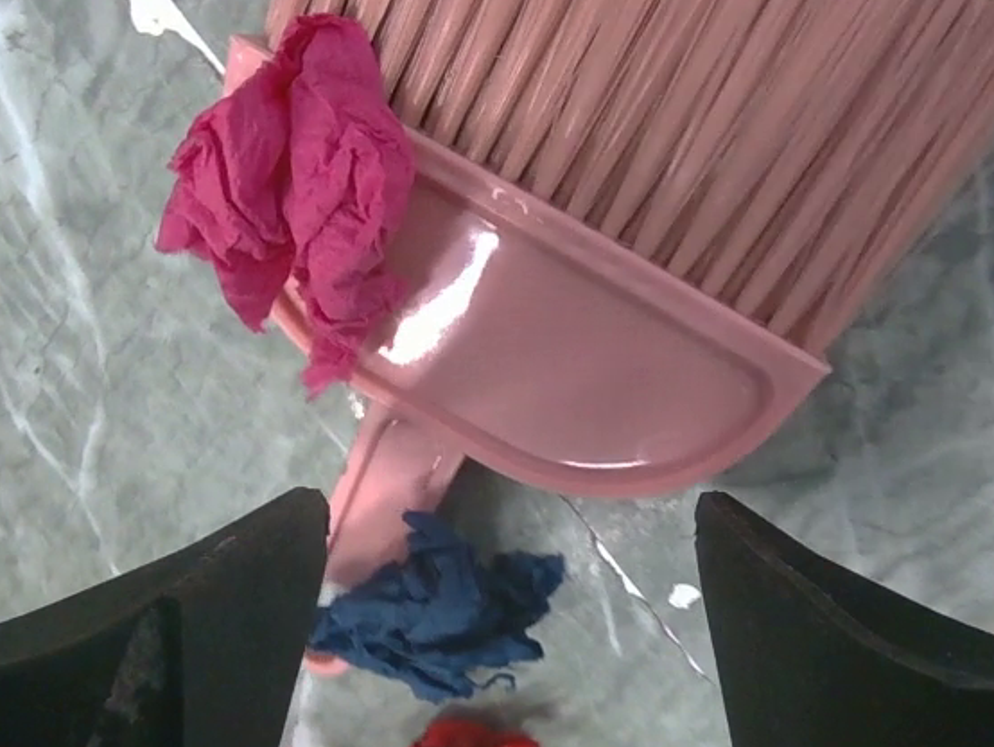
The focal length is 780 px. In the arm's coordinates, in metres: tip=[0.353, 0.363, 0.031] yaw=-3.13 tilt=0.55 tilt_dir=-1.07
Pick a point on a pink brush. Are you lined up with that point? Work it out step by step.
Pink brush: pixel (605, 250)
Going straight down, the gripper lands at: (525, 476)
Gap right in the image ≈ 0.016 m
Gap up in the image ≈ 0.047 m
Image right, in the arm's axes = (cos(yaw), sin(yaw)) = (cos(-3.13), sin(-3.13)) = (-1.000, -0.012)
Image up, in the arm's axes = (-sin(yaw), cos(yaw)) = (0.012, -1.000)
Move = gap right × image right + gap up × image up = 0.016 × (-1.000, -0.012) + 0.047 × (0.012, -1.000) = (-0.015, -0.047) m
New position = tip + move = (0.353, 0.363) + (-0.015, -0.047) = (0.338, 0.316) m
Length of the move = √((-0.015)² + (-0.047)²) = 0.049 m
Lined up (within 0.02 m)? 0.049 ≥ 0.02, so no
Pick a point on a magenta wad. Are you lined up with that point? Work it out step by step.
Magenta wad: pixel (302, 160)
Going straight down, the gripper lands at: (525, 476)
Gap right in the image ≈ -0.028 m
Gap up in the image ≈ 0.063 m
Image right, in the arm's axes = (cos(yaw), sin(yaw)) = (cos(-3.13), sin(-3.13)) = (-1.000, -0.012)
Image up, in the arm's axes = (-sin(yaw), cos(yaw)) = (0.012, -1.000)
Move = gap right × image right + gap up × image up = -0.028 × (-1.000, -0.012) + 0.063 × (0.012, -1.000) = (0.029, -0.063) m
New position = tip + move = (0.353, 0.363) + (0.029, -0.063) = (0.382, 0.300) m
Length of the move = √(0.029² + (-0.063)²) = 0.069 m
Lined up (within 0.02 m)? 0.069 ≥ 0.02, so no
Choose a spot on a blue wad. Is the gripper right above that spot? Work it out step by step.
Blue wad: pixel (444, 609)
Going straight down, the gripper lands at: (525, 476)
Gap right in the image ≈ -0.014 m
Gap up in the image ≈ -0.028 m
Image right, in the arm's axes = (cos(yaw), sin(yaw)) = (cos(-3.13), sin(-3.13)) = (-1.000, -0.012)
Image up, in the arm's axes = (-sin(yaw), cos(yaw)) = (0.012, -1.000)
Move = gap right × image right + gap up × image up = -0.014 × (-1.000, -0.012) + (-0.028) × (0.012, -1.000) = (0.014, 0.028) m
New position = tip + move = (0.353, 0.363) + (0.014, 0.028) = (0.367, 0.391) m
Length of the move = √(0.014² + 0.028²) = 0.031 m
Lined up (within 0.02 m)? 0.031 ≥ 0.02, so no
